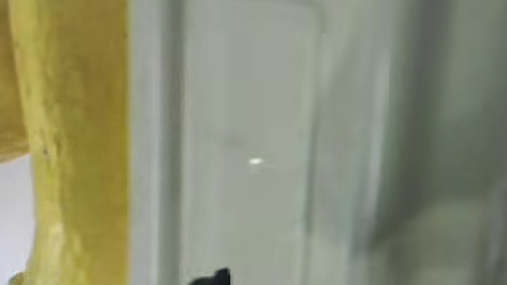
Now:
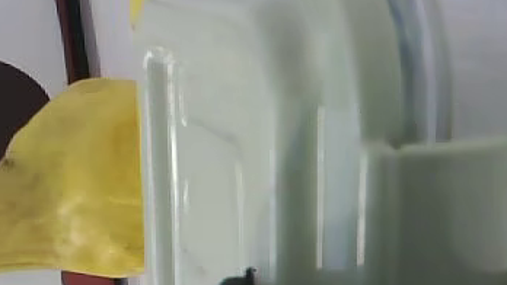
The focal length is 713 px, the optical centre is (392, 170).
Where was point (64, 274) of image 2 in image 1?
out of view
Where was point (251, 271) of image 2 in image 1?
moved
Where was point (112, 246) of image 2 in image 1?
out of view
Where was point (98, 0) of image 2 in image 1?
out of view
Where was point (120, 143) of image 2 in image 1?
out of view
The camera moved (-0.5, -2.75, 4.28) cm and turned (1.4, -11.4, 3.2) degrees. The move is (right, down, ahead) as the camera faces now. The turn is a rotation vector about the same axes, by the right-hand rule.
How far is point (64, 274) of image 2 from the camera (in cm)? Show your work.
Same point in image 1: out of view, so can't triangulate
Depth by eye ≈ 33.4 cm
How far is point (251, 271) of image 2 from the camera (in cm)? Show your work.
Same point in image 1: it moved, so can't triangulate
Depth by eye ≈ 10.9 cm
